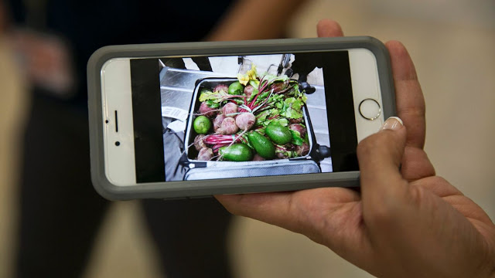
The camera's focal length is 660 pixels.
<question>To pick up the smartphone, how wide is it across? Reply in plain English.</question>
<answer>The estimated width of the smartphone is 7.3 centimeters.</answer>
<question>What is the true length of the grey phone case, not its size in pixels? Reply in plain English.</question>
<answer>In the real world, the longest dimension of the grey phone case is about 14.5 centimeters.</answer>
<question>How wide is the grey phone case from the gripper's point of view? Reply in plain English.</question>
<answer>The width across the grey phone case works out to 7.1 centimeters.</answer>
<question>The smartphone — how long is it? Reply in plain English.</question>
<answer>Tip to tip, the smartphone measures about 14.6 centimeters.</answer>
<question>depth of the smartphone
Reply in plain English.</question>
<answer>The smartphone has a depth from the camera of 31.7 centimeters.</answer>
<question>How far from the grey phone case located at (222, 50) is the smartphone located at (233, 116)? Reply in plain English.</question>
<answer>Taking depth into account, the smartphone located at (233, 116) and the grey phone case located at (222, 50) are 3.3 centimeters apart.</answer>
